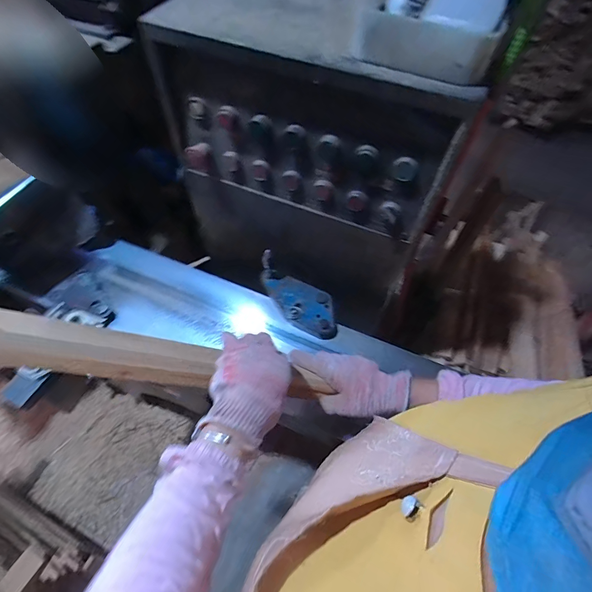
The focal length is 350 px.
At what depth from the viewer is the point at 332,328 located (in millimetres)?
672

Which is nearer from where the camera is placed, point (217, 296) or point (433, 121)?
point (433, 121)

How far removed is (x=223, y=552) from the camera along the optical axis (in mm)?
1135

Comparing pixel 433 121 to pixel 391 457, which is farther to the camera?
pixel 433 121

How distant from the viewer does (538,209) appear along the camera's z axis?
160.3cm

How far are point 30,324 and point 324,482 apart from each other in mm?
333

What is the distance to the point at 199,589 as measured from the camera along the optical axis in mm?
267

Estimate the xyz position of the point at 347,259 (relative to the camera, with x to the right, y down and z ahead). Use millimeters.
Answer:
(103, -72, 695)

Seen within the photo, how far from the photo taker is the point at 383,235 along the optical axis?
1.873ft

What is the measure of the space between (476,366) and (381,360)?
1.228ft

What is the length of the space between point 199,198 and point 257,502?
1045 mm

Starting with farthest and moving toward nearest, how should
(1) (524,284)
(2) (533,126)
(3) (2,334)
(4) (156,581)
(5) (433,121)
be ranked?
(2) (533,126), (1) (524,284), (5) (433,121), (3) (2,334), (4) (156,581)

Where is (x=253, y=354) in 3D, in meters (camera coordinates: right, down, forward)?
(-0.051, 0.070, 0.417)

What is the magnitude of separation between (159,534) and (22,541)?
893 mm

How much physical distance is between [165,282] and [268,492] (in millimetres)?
875

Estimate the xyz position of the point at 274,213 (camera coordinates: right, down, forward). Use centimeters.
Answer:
(-4.0, -15.2, 64.5)

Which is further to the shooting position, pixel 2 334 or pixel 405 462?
pixel 2 334

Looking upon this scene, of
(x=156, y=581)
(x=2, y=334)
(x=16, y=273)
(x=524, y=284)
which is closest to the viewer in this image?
(x=156, y=581)

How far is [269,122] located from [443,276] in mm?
703

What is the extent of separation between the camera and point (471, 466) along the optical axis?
23.8 cm

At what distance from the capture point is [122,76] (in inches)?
35.26

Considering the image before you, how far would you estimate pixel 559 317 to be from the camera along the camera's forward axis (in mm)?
925

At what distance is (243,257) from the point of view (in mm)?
822
